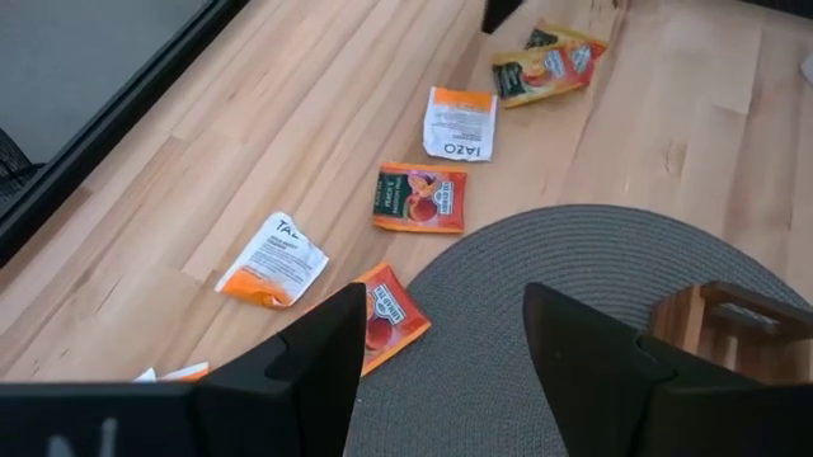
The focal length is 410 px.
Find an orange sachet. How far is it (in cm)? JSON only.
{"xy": [419, 191], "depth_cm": 35.0}
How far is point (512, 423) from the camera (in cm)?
27.8
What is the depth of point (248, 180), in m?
0.36
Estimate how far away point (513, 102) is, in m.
0.39
